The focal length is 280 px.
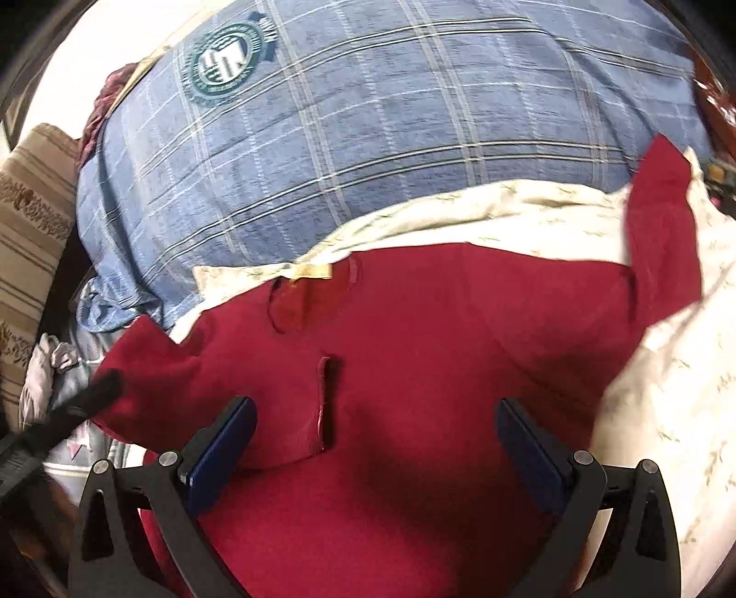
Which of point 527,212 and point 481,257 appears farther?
point 527,212

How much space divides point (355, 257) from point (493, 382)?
18.4 cm

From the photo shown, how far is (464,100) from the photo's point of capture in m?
0.214

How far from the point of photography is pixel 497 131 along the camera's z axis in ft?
0.730

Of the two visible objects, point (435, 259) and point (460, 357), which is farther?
point (435, 259)

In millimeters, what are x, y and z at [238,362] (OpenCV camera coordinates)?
(-122, 43, 231)

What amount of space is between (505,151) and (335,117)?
182mm

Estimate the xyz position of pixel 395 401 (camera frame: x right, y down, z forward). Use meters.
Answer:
(0.013, 0.049, 0.154)

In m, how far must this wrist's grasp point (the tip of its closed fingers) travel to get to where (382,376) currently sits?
0.043

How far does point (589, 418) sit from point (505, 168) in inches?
9.81

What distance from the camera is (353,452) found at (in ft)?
0.466

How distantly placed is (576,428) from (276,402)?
0.188m

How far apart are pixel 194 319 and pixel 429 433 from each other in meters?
0.373

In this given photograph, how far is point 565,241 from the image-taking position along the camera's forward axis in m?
0.199

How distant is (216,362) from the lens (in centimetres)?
23.9

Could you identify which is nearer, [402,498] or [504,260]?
[402,498]

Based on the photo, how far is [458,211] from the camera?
268 mm

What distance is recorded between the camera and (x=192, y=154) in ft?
0.917

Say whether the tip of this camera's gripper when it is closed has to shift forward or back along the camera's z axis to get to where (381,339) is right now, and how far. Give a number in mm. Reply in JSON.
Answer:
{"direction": "forward", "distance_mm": 67}

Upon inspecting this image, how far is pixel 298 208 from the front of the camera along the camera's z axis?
30.1cm

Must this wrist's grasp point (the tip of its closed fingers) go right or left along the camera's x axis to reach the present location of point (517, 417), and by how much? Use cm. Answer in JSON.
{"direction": "right", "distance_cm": 5.1}

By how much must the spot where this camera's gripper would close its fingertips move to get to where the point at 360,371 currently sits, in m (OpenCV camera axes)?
(-0.010, 0.000, 0.053)

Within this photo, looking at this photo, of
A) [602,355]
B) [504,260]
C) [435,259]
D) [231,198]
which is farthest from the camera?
[231,198]

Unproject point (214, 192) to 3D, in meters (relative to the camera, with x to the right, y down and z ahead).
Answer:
(-0.207, -0.159, 0.302)

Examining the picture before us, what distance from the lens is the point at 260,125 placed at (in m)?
0.260

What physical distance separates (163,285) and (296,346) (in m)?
0.354

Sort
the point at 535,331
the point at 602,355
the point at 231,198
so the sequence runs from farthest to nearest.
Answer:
the point at 231,198
the point at 535,331
the point at 602,355
